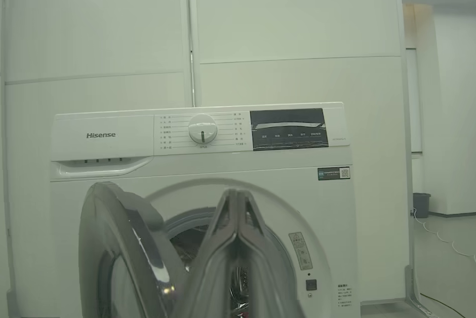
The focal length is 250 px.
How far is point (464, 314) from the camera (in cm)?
97.0
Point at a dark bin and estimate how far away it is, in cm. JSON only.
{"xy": [420, 197], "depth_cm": 248.7}
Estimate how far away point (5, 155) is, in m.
0.940
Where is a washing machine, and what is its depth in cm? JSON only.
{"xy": [148, 164], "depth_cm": 42.1}
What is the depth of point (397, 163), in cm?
98.8
